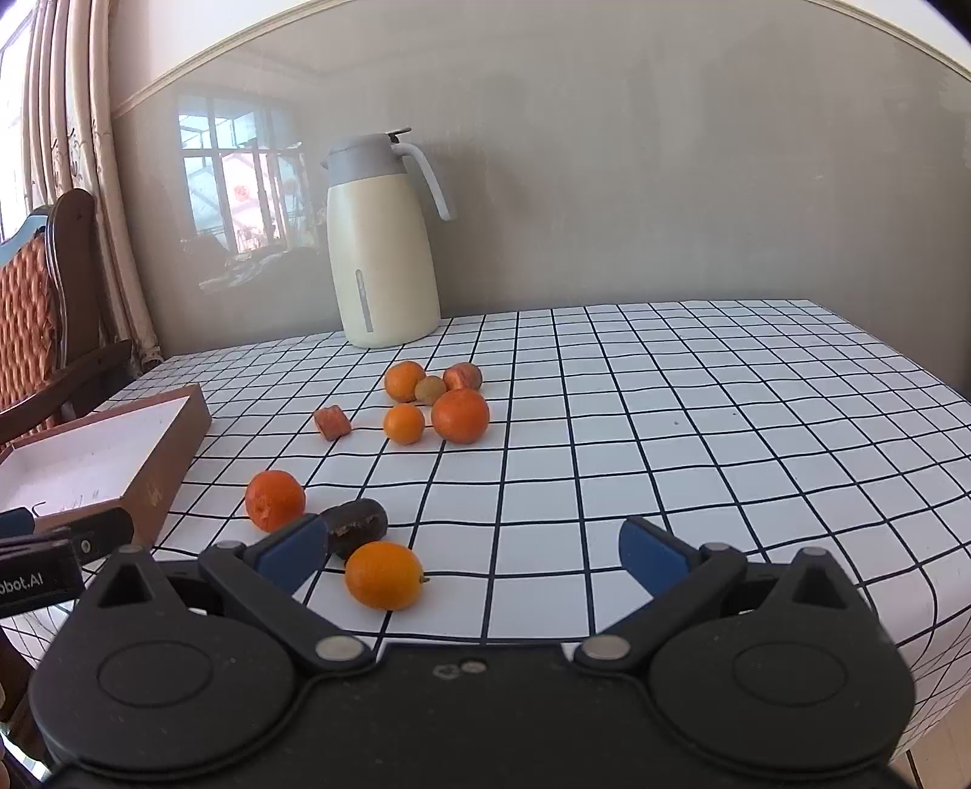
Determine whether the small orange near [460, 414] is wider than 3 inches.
No
